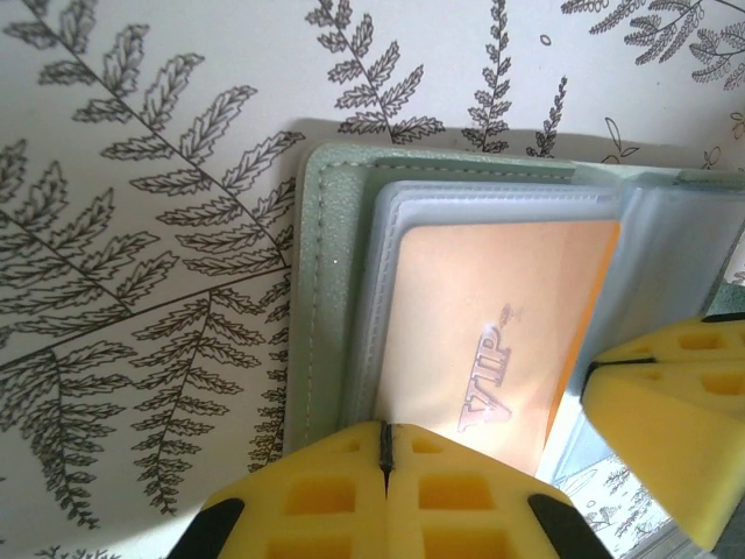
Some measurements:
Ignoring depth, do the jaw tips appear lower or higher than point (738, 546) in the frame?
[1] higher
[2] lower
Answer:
1
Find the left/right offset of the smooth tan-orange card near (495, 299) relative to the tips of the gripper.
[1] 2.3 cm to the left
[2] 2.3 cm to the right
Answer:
2
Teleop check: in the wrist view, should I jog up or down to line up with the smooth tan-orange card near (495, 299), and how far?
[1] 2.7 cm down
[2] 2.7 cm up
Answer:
2
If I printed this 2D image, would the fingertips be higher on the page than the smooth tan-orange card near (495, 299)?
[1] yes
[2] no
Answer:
2
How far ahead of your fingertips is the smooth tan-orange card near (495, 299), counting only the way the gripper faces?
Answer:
1.4 cm.
